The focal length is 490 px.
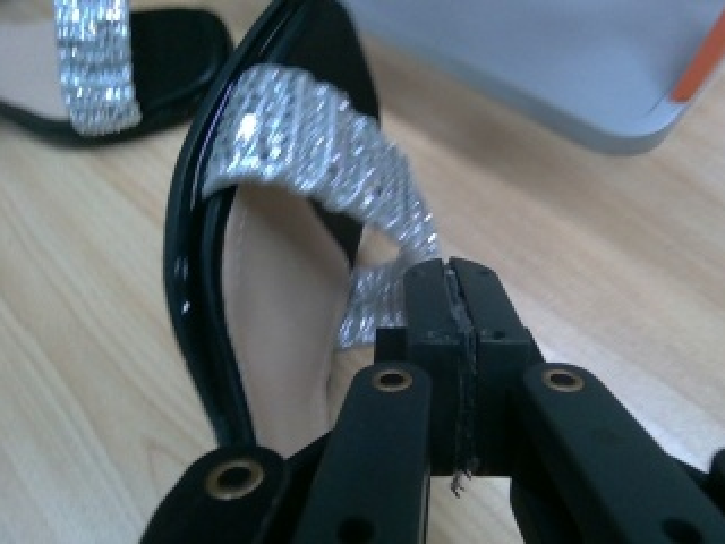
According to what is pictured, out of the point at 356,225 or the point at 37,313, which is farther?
the point at 37,313

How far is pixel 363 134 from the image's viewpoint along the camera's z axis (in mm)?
123

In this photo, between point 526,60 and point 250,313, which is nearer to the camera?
point 250,313

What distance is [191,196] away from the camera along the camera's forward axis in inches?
4.43

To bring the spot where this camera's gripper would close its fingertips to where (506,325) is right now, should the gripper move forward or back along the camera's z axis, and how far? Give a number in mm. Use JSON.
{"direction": "back", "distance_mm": 31}

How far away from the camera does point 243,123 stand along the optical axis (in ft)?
0.358

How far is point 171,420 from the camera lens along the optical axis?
0.609ft

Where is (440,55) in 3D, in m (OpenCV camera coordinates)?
(0.038, -0.105, 0.236)

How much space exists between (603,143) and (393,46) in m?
0.119

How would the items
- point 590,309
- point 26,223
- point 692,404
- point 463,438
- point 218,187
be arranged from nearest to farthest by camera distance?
point 463,438 → point 218,187 → point 692,404 → point 590,309 → point 26,223

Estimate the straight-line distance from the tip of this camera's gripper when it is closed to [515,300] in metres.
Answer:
0.080

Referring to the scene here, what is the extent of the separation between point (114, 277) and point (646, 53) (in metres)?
0.255

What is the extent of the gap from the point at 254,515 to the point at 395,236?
0.219 ft

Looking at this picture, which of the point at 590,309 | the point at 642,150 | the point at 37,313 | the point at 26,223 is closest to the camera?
the point at 590,309

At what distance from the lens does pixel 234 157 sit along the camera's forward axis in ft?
0.352

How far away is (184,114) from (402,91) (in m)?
0.107

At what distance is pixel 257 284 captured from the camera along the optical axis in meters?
0.129

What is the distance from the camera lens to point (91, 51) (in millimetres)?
228

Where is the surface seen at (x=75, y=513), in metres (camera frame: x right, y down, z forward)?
(-0.098, 0.083, 0.177)

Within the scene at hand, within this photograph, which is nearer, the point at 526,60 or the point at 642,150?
the point at 642,150

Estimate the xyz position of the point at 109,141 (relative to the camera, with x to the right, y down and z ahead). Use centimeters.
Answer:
(-12.4, -6.5, 25.4)

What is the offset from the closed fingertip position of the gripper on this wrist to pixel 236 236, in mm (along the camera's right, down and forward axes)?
(-48, -15, 8)

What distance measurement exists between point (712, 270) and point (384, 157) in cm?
13.6

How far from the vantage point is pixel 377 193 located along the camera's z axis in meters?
0.118

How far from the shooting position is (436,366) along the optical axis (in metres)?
0.077

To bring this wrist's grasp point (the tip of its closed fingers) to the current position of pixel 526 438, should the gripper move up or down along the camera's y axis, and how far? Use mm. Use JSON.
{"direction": "down", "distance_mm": 18}

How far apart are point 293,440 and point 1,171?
0.745 feet
